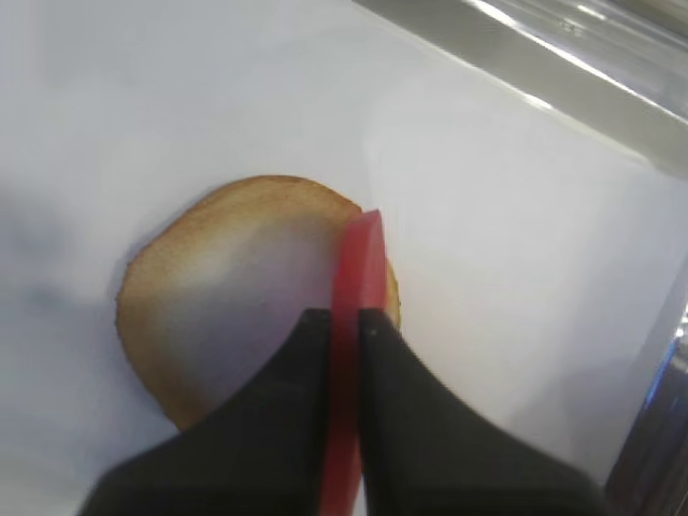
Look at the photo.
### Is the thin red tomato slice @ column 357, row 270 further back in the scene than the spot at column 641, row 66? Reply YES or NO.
NO

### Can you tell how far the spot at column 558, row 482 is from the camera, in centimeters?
5 centimeters

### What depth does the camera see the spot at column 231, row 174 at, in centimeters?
19 centimeters

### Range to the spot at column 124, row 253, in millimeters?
187 millimeters

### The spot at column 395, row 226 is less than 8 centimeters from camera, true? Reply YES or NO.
NO

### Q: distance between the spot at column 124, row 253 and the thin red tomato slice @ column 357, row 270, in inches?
4 inches

